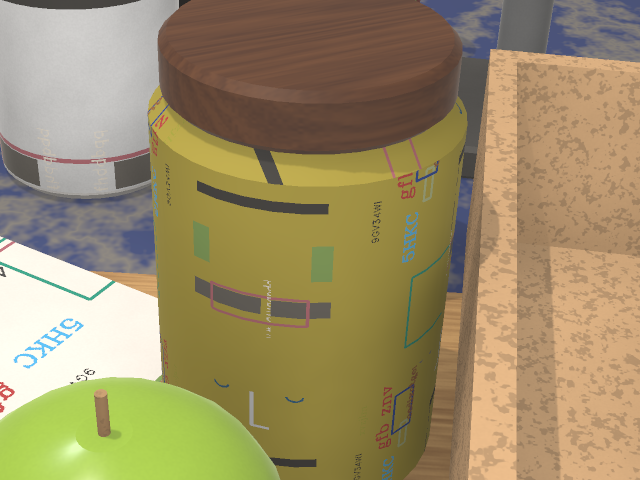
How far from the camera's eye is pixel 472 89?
49.0 cm

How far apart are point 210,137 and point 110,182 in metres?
0.191

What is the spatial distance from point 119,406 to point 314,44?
0.297 ft

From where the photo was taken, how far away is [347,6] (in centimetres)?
26.6

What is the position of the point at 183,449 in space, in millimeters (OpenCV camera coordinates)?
(-27, 41, 214)

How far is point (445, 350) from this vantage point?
0.355 meters

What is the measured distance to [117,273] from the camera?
384 millimetres

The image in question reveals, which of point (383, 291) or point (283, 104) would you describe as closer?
point (283, 104)

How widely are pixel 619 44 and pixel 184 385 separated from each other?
0.386 metres

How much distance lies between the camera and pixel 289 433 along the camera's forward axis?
0.270 m

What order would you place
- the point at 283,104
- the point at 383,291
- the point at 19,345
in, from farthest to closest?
1. the point at 19,345
2. the point at 383,291
3. the point at 283,104

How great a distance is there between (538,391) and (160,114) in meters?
0.154

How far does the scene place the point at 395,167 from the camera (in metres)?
0.236

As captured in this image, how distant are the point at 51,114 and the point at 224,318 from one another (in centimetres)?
17.8

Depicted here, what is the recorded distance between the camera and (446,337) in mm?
360

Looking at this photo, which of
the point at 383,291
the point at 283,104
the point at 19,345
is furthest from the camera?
the point at 19,345

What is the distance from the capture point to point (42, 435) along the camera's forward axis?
0.215 metres

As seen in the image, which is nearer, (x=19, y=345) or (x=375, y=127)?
(x=375, y=127)

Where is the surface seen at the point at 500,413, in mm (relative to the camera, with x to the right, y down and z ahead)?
(36, 35, 219)

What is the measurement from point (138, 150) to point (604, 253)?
181 millimetres

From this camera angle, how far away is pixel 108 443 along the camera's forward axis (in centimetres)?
21.2

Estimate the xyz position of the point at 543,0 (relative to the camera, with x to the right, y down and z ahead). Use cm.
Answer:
(9.1, -9.8, 44.4)
